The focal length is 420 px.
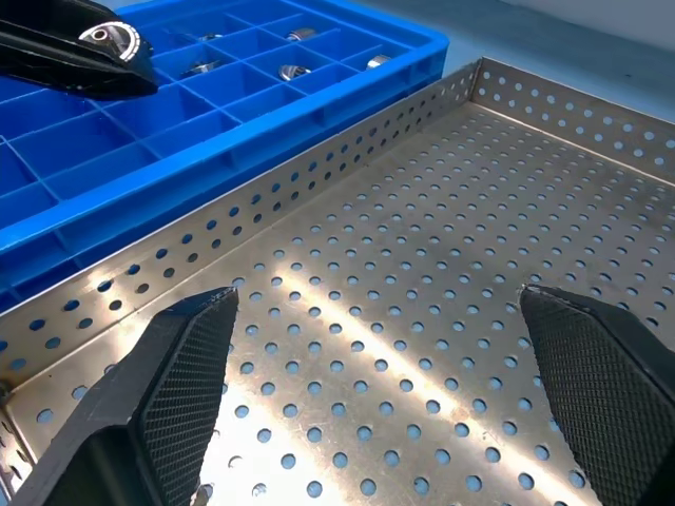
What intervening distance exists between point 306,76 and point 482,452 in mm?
283

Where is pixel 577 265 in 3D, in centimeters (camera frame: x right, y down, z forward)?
(15.6, 0.8, 26.0)

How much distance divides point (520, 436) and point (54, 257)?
226 millimetres

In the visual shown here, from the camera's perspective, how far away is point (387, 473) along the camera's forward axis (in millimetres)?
171

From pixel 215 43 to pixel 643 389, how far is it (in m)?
0.399

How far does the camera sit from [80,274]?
0.610 feet

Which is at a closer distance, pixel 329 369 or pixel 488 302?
pixel 329 369

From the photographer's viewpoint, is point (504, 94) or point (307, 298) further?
point (504, 94)

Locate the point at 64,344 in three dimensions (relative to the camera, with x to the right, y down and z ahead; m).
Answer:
(-0.128, 0.045, 0.200)

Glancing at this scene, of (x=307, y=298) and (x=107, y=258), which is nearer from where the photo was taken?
(x=107, y=258)

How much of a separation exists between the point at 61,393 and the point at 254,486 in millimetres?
101

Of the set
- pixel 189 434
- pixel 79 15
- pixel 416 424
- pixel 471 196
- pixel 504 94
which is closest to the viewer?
pixel 189 434

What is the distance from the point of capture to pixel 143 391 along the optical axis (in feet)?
0.200

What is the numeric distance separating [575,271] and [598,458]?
0.695 ft

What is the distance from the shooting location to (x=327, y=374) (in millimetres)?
201

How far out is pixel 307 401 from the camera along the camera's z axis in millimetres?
191

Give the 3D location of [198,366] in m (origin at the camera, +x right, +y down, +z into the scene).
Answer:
(-0.024, 0.021, 0.076)

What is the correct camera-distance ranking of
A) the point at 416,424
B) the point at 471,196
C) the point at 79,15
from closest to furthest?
the point at 416,424 < the point at 79,15 < the point at 471,196

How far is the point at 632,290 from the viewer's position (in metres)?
0.247

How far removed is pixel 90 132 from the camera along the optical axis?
0.279m

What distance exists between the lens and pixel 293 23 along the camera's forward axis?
40.2 cm

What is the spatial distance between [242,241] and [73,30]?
148 millimetres

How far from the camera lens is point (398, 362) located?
207 millimetres
